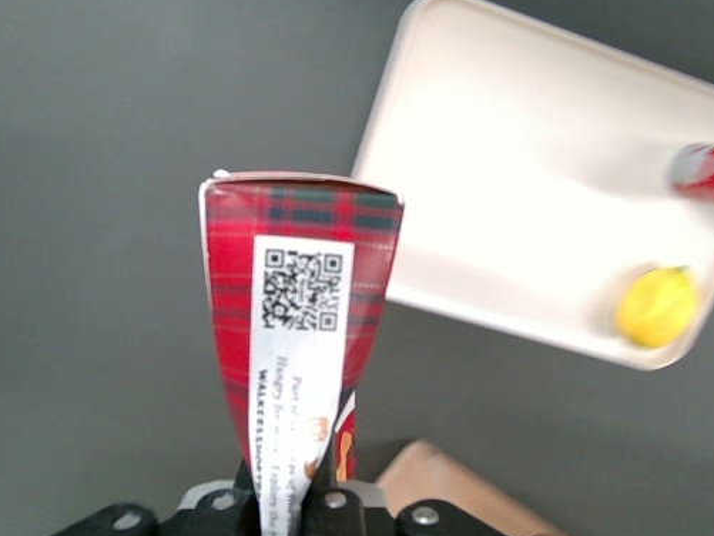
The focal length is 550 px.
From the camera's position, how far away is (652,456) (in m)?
0.620

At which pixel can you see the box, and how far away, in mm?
(298, 311), 105 mm

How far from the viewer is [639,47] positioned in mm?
492

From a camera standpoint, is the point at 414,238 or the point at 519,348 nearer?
the point at 414,238

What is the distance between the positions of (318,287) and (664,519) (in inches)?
28.03

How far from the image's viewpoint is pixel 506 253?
0.532 metres

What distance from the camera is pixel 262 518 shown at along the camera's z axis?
11.2cm

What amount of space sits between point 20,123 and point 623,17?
1.716ft

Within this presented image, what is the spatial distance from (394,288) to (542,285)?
0.475 feet

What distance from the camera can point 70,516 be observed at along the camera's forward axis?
1.866 feet

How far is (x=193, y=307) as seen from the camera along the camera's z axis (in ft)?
1.703

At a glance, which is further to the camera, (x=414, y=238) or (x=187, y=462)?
(x=187, y=462)

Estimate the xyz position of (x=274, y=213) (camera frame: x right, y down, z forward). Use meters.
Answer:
(-0.015, -0.010, 0.102)

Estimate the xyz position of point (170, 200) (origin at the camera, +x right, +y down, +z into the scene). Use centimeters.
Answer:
(-16.8, -6.1, 48.8)

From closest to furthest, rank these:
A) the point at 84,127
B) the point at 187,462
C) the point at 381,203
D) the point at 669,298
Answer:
the point at 381,203 < the point at 84,127 < the point at 669,298 < the point at 187,462

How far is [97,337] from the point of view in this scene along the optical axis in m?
0.516

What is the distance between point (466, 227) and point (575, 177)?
108mm

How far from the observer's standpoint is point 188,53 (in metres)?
0.457
